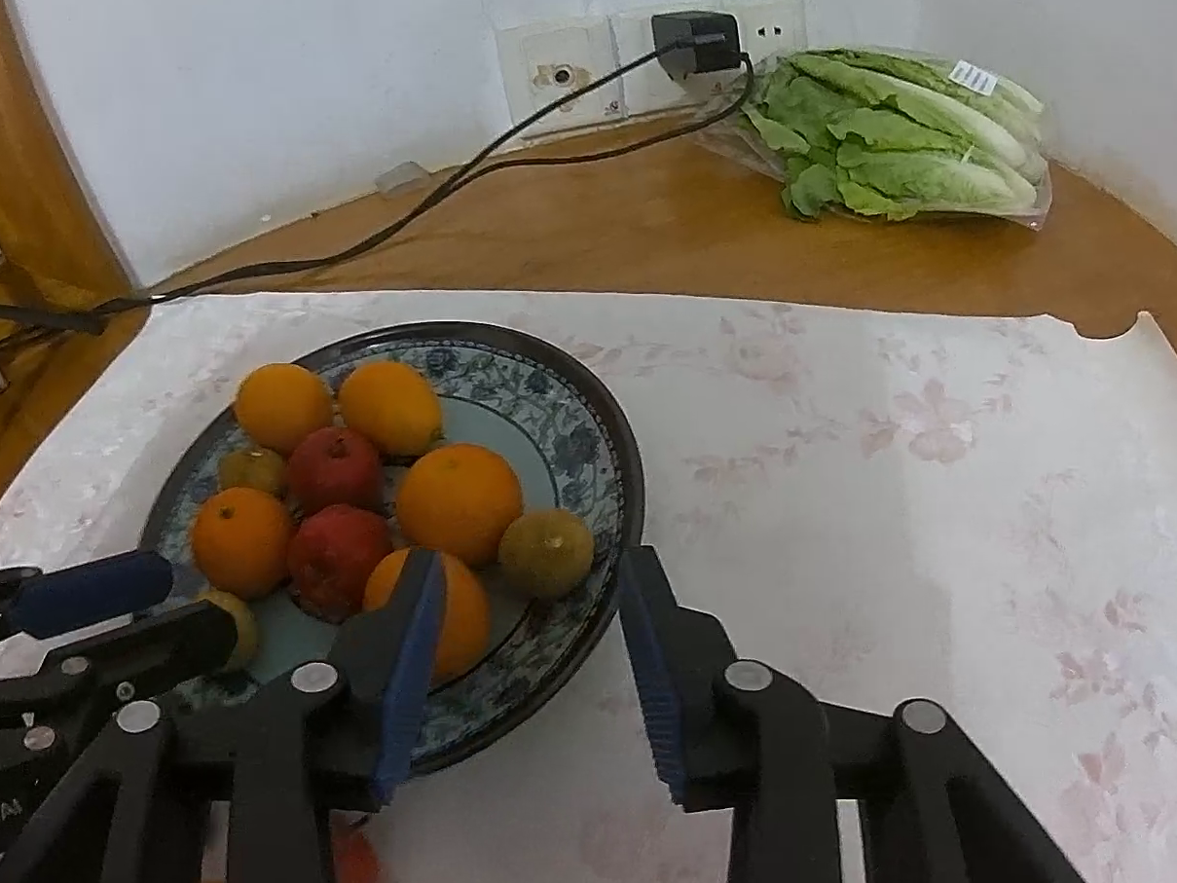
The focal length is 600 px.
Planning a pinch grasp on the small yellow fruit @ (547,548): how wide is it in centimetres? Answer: 2.4 cm
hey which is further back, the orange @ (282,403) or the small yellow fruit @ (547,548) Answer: the orange
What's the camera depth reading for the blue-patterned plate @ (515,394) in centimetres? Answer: 21.3 cm
